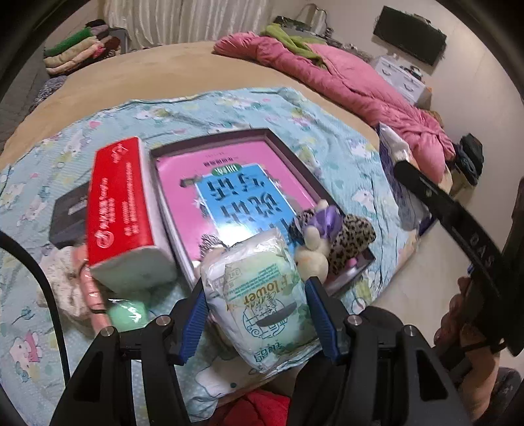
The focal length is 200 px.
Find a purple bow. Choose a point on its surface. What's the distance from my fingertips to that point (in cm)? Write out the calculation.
Where the fingertips would meet: pixel (259, 281), depth ~ 13.1 cm
Purple bow: pixel (326, 221), depth ~ 21.3 cm
Forward = object depth - fingertip depth = 21.3 - 13.1 = 8.2 cm
Right of the fingertips ~ 7.3 cm
Down from the fingertips ~ -4.4 cm
Straight-line distance = sqrt(forward**2 + right**2 + down**2) = sqrt(8.2**2 + 7.3**2 + (-4.4)**2) = 11.8 cm
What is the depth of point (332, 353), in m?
0.064
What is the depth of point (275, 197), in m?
0.303
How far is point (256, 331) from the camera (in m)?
0.099
